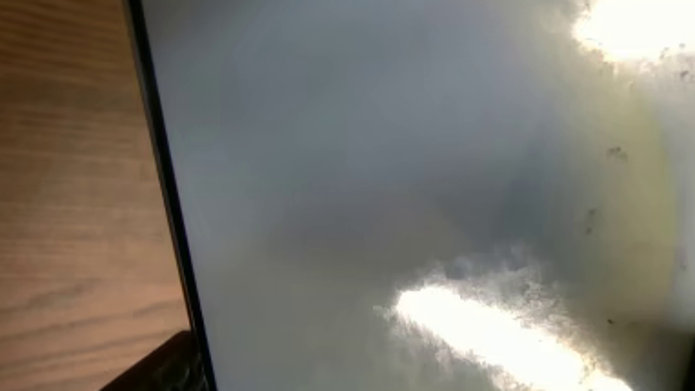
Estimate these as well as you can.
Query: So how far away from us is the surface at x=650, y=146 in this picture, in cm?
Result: 7
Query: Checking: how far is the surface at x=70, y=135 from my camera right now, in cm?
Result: 24
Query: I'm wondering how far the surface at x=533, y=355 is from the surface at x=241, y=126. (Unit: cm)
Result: 5
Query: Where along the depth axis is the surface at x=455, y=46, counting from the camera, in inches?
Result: 3
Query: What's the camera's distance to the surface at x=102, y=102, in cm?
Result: 23
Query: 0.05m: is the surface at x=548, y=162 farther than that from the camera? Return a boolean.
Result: true
